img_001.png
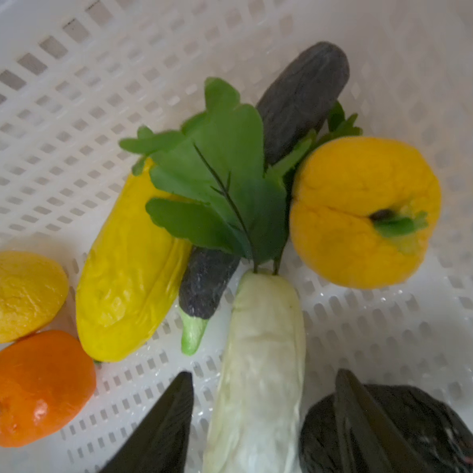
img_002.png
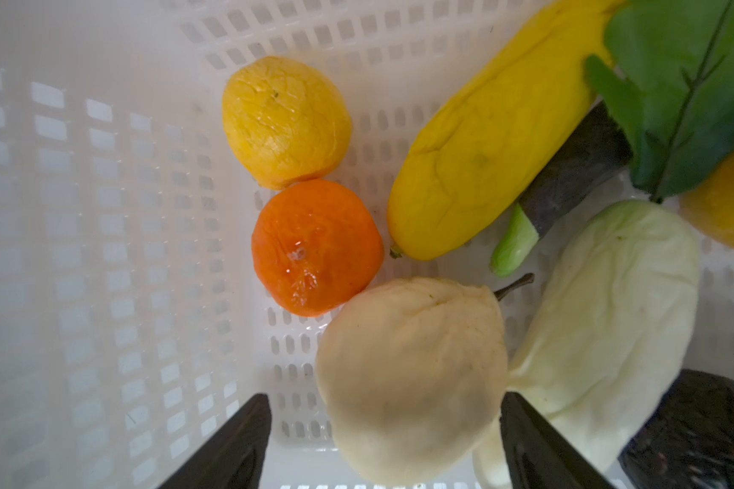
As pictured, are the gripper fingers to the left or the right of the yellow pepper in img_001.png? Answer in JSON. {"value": "right"}
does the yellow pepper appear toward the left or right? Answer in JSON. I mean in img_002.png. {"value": "right"}
